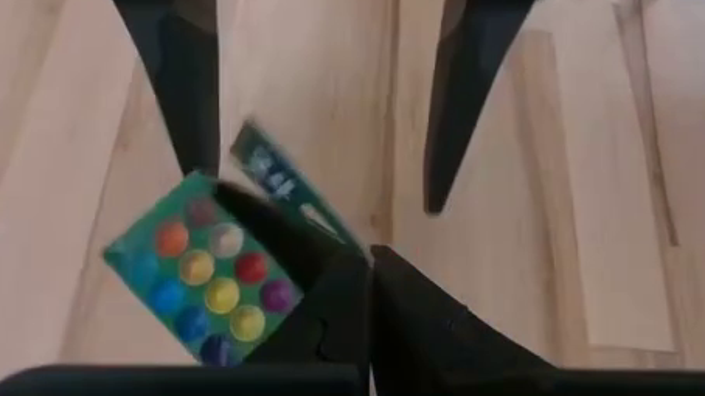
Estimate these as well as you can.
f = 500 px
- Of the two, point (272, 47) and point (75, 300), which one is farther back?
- point (272, 47)
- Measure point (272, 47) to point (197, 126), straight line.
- 14.8 cm
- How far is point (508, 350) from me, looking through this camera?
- 6.5 cm
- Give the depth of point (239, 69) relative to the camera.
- 26.3 cm
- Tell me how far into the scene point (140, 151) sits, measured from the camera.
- 23.9 cm
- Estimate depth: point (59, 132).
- 23.6 cm
